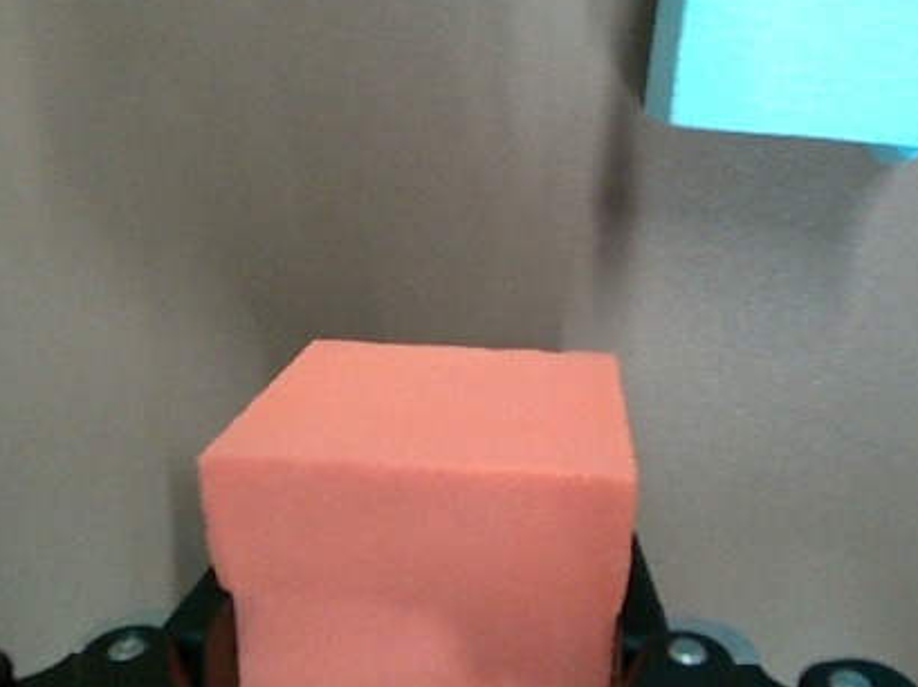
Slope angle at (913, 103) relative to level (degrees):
1
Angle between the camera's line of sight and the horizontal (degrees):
72
